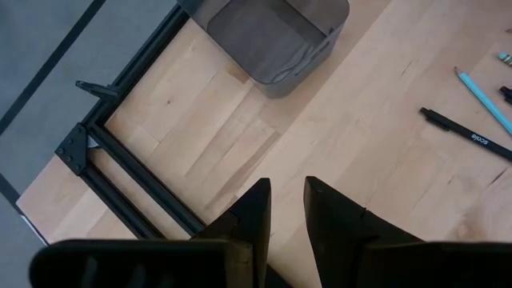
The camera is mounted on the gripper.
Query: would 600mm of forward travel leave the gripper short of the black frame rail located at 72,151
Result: no
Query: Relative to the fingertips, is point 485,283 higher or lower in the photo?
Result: lower
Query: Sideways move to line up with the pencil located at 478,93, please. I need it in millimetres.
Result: 266mm to the right
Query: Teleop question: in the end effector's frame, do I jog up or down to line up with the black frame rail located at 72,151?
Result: down
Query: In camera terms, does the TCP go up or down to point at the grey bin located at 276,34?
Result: up
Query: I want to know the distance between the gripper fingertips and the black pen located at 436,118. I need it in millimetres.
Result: 307mm
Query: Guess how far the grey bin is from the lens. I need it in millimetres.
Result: 384mm
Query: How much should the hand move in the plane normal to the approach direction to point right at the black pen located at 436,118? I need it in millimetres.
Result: 213mm to the right and 22mm down
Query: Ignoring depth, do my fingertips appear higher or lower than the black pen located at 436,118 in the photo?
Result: lower
